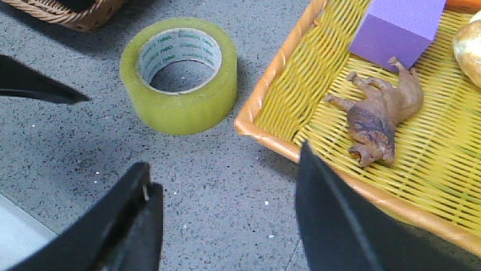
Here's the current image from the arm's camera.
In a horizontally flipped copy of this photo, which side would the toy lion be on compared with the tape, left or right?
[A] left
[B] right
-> A
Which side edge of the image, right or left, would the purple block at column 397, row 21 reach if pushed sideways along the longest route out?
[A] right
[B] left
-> B
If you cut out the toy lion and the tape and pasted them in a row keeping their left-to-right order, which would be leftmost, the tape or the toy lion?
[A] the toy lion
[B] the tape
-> B
